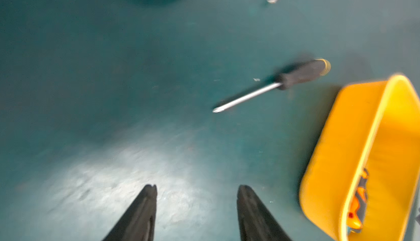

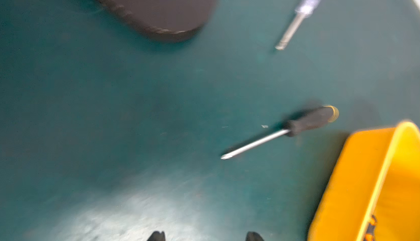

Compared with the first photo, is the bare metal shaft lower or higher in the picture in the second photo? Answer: Lower.
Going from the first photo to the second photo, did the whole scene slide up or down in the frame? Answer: Down.
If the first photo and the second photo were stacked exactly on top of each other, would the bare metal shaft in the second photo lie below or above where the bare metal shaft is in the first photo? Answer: Below.
